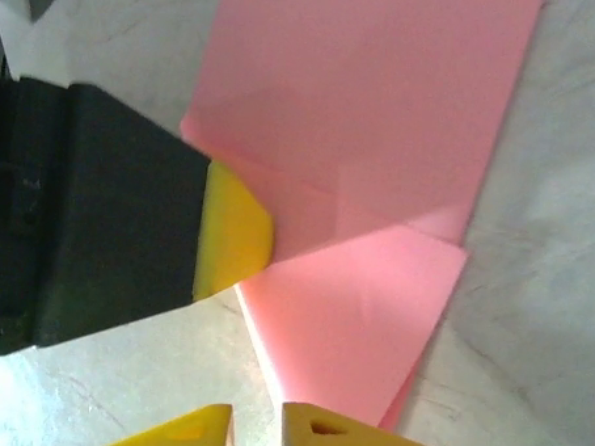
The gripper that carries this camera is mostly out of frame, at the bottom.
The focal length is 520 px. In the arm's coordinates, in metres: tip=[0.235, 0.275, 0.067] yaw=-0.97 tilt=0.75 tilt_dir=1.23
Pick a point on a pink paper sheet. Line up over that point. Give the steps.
Pink paper sheet: pixel (366, 51)
Spot straight below the gripper: (355, 385)
Offset right in the image ≈ 0.008 m
Offset up in the image ≈ 0.093 m
Image right, in the arm's axes = (cos(yaw), sin(yaw)) = (cos(-0.97), sin(-0.97)) = (0.565, -0.825)
Image up, in the arm's axes = (-sin(yaw), cos(yaw)) = (0.825, 0.565)
Move = offset right * image right + offset up * image up = 0.008 * (0.565, -0.825) + 0.093 * (0.825, 0.565) = (0.081, 0.046) m
Target = tip + move = (0.235, 0.275) + (0.081, 0.046) = (0.316, 0.321) m
Distance to move = sqrt(0.081^2 + 0.046^2) = 0.093 m
Lined up already (within 0.02 m)? 0.093 >= 0.02, so no
